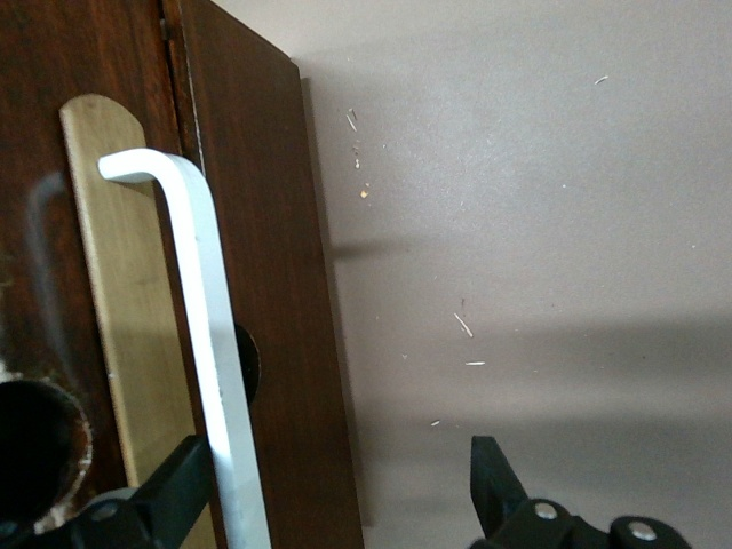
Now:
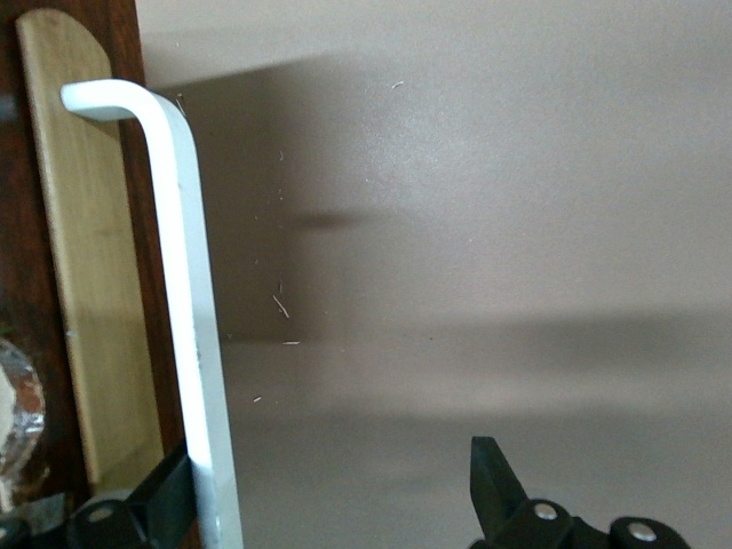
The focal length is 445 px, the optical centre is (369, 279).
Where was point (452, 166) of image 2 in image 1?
[674, 164]
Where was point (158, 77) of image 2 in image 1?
[328, 91]
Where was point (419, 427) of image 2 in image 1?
[630, 456]
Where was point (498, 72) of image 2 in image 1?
out of view
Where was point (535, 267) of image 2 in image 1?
out of view
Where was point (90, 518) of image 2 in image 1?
on the gripper
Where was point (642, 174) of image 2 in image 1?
out of view
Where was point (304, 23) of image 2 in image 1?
[493, 22]
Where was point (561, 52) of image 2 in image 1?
out of view
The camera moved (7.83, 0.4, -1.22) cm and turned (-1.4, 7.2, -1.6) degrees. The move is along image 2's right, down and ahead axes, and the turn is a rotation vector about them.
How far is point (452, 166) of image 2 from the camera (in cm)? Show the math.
In image 1: (674, 164)
Lens distortion: small
With the camera's turn undone = (674, 164) rotated by (1.4, -7.2, 1.6) degrees = (602, 168)
Parallax in x = 602 - 452 = 150 px
Pixels from centre = 602 - 369 = 233 px
Depth = (focal length · move right - pixels from centre · move ahead) / parallax = (445 · 7.83 - 233 · (-1.22)) / 150 = (3484.35 - (-284.26)) / 150 = 3768.61 / 150 = 25.1 cm
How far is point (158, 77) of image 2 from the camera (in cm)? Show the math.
In image 1: (328, 91)
Lens distortion: small
With the camera's turn undone = (328, 91) rotated by (1.4, -7.2, 1.6) degrees = (276, 72)
Parallax in x = 276 - 158 = 118 px
Pixels from centre = 276 - 369 = -93 px
Depth = (focal length · move right - pixels from centre · move ahead) / parallax = (445 · 7.83 - (-93) · (-1.22)) / 118 = (3484.35 - 113.46) / 118 = 3370.89 / 118 = 28.6 cm
